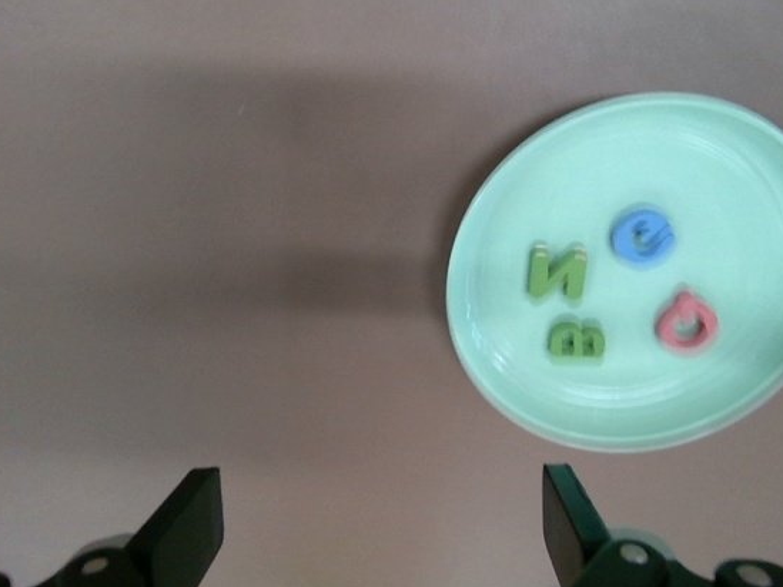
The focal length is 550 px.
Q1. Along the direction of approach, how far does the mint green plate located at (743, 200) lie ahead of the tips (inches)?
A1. About 5.3 inches, forward only.

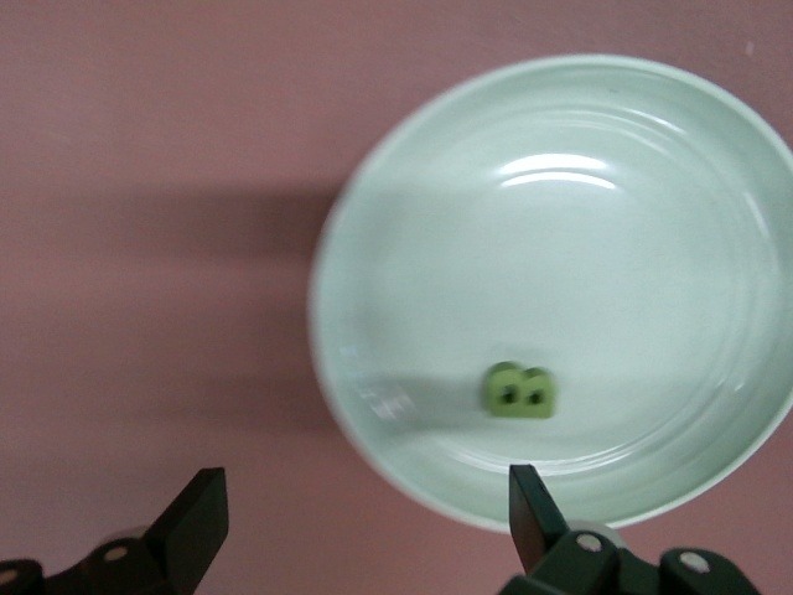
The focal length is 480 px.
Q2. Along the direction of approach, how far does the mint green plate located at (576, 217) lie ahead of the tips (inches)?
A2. About 1.8 inches, forward only.

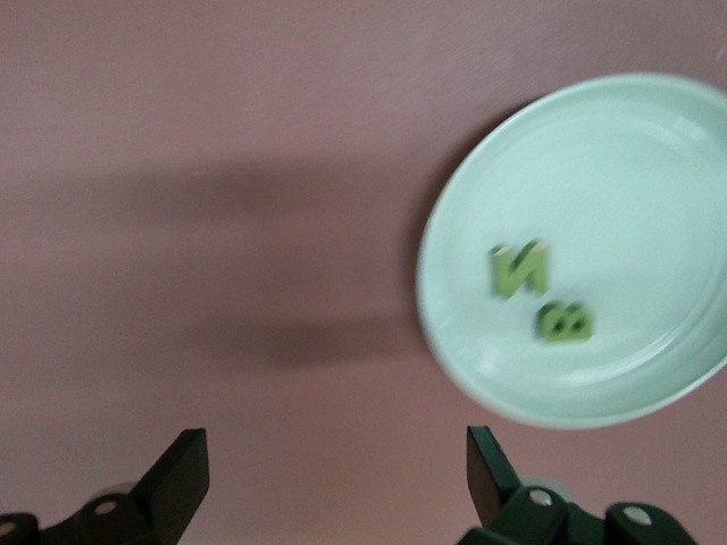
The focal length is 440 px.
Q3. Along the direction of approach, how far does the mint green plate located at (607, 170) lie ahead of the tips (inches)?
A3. About 3.6 inches, forward only.

